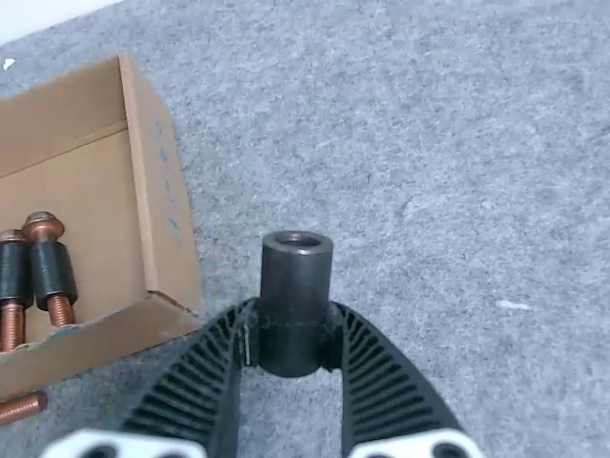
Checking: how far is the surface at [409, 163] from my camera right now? 9.1 in.
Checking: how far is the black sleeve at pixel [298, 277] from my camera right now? 4.5 in.
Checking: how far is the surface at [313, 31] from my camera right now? 11.6 in.
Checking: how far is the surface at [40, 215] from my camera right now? 9.4 in.
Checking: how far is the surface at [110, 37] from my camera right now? 13.4 in.
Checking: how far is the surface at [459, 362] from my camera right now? 7.2 in.
